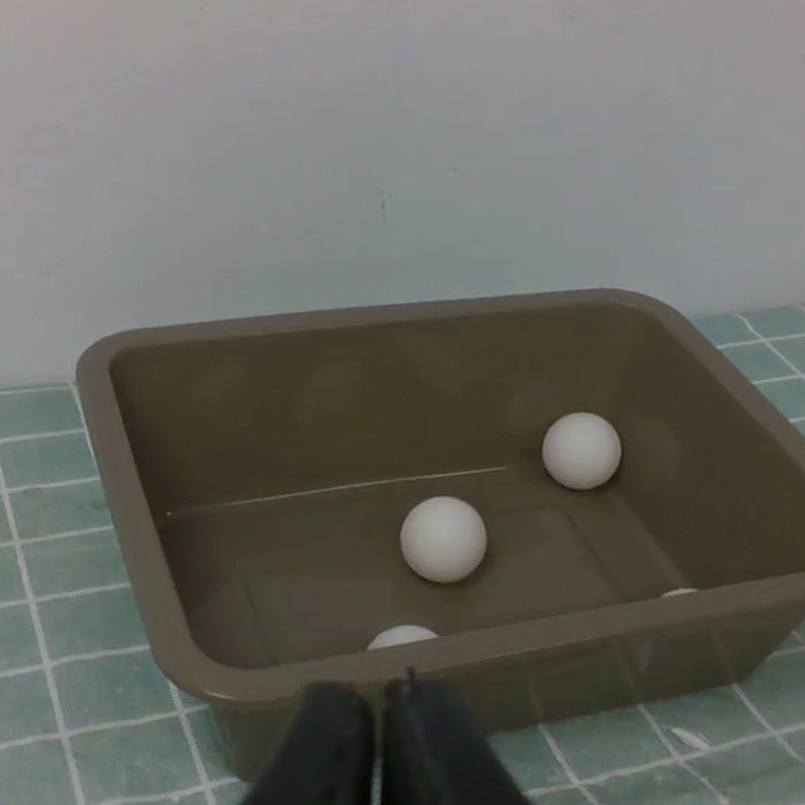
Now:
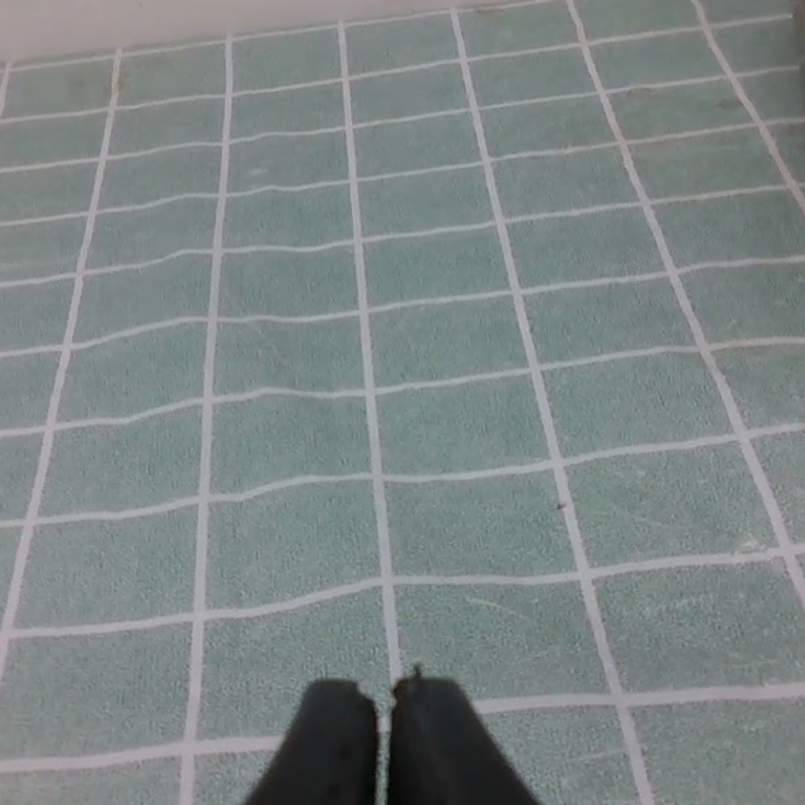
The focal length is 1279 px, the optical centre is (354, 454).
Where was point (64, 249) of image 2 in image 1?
out of view
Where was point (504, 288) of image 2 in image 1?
out of view
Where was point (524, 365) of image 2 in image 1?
out of view
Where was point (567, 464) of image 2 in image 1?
out of view
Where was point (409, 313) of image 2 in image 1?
out of view
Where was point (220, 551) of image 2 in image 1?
out of view
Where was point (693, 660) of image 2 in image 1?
out of view
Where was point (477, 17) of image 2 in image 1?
out of view
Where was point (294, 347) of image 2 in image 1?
out of view
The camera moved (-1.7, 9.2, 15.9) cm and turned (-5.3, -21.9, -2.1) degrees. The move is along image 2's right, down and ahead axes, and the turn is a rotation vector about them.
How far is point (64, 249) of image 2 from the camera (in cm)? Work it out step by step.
Same point in image 1: out of view, so can't triangulate
Depth by eye ≈ 44.4 cm
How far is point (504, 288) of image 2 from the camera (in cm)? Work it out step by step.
Same point in image 1: out of view, so can't triangulate
Depth by eye ≈ 39.6 cm
